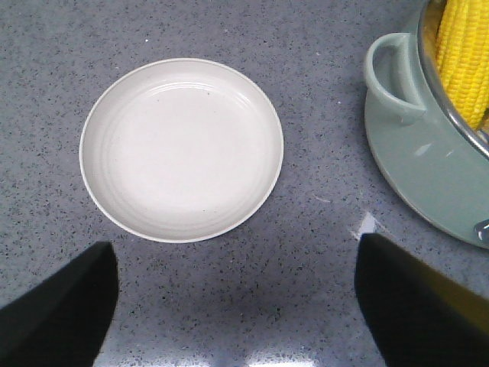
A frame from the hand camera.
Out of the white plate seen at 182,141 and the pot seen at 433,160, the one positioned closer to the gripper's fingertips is the pot.
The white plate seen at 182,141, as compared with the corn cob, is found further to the left in the image.
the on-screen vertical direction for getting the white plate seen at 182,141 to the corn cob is up
